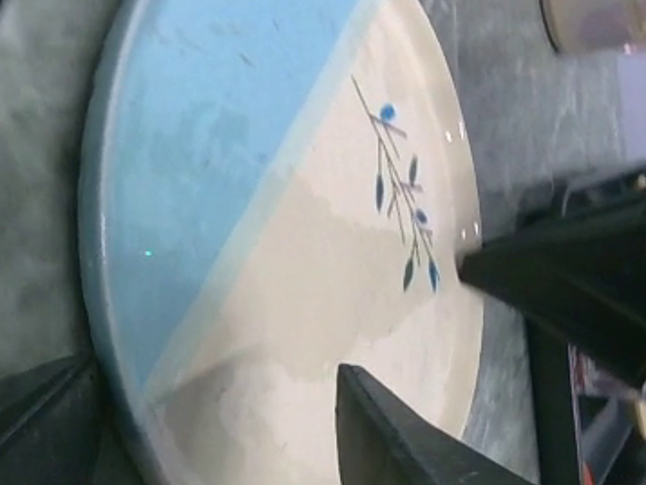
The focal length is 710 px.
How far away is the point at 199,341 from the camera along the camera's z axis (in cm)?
17.1

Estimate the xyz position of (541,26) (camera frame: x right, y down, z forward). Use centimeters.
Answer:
(13.6, -13.5, 47.0)

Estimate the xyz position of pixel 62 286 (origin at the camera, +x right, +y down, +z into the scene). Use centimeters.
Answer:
(-5.5, 0.9, 14.4)

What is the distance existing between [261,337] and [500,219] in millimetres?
220

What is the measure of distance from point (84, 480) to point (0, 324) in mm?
34

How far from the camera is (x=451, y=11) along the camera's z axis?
0.34 meters

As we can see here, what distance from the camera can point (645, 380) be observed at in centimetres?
26.5

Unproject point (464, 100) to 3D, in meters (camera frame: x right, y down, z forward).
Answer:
(0.065, -0.066, 0.347)

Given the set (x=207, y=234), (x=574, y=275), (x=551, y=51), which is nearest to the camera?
(x=207, y=234)

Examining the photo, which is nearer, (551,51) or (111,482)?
(111,482)

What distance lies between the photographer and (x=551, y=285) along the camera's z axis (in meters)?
0.28

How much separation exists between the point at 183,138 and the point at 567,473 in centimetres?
31.9

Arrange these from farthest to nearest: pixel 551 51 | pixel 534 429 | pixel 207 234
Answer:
pixel 551 51 → pixel 534 429 → pixel 207 234

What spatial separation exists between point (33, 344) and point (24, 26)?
0.213 feet

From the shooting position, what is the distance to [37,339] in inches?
5.40

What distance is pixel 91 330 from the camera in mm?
148

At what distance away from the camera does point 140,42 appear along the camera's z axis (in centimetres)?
16.1

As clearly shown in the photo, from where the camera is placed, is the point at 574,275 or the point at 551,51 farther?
the point at 551,51

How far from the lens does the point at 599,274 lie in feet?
0.88

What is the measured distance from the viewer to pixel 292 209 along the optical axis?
208 mm

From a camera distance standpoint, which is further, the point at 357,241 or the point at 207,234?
the point at 357,241

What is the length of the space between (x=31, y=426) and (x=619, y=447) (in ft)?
1.85

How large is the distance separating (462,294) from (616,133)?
41.2 centimetres
